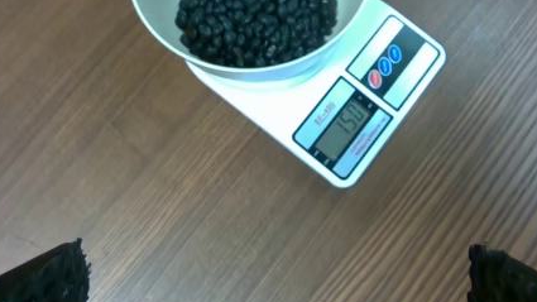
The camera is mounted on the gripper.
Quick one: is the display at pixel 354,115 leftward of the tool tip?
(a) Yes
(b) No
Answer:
b
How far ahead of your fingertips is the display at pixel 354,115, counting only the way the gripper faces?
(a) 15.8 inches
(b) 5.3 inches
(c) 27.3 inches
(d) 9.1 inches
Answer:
d
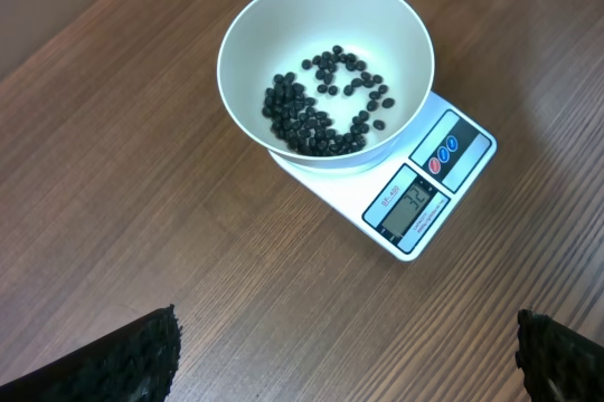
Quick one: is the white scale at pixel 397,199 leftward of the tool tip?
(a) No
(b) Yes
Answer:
a
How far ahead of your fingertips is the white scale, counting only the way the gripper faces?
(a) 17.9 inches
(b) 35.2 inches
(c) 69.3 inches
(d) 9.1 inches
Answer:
d
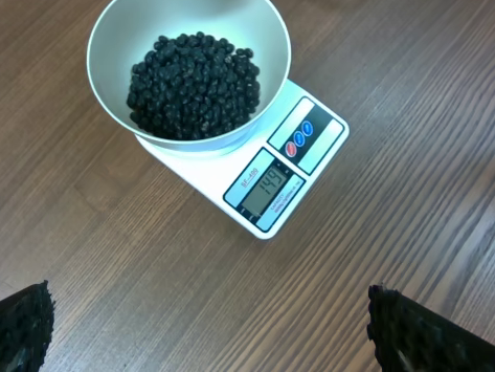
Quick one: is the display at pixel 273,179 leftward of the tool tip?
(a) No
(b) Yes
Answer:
a
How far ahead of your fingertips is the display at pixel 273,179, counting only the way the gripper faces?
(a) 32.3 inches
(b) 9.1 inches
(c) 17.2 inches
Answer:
b
